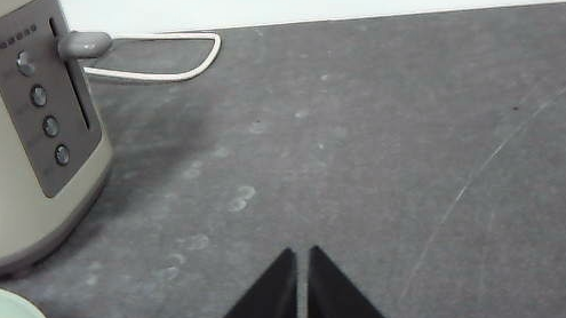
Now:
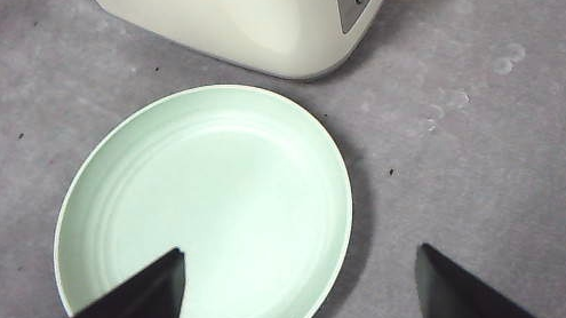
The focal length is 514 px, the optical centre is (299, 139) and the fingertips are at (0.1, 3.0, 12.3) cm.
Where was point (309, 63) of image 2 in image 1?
[11, 241]
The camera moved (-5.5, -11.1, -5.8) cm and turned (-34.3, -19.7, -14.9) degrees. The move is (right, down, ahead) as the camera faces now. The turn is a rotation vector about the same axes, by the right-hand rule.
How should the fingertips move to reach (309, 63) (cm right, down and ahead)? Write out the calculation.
Same point in image 1: (11, 241)
Lens distortion: small
Corrected for the turn = (11, 241) rotated by (34.3, 19.7, 14.9) degrees = (224, -129)
Disparity in y = -129 − 63 = -192 px
Pixels from centre = -129 − 139 = -268 px
Depth = (focal length × move down − pixels from centre × move ahead) / disparity = (514 × (-11.1) − (-268) × (-5.8)) / (-192) = (-5705.4 − 1554.4) / (-192) = -7259.8 / (-192) = 37.8 cm
Right of the camera = (x − centre x) × depth / focal length = (309 − 299) × 37.8 / 514 = 0.7 cm
Down from the camera = (y − centre y) × depth / focal length = (63 − 139) × 37.8 / 514 = -5.6 cm
From the fingertips = (right, down, depth) − fingertips = (0.7, -5.6, 37.8) − (0.1, 3.0, 12.3) = (0.6, -8.6, 25.5) cm
Between the fingers? no
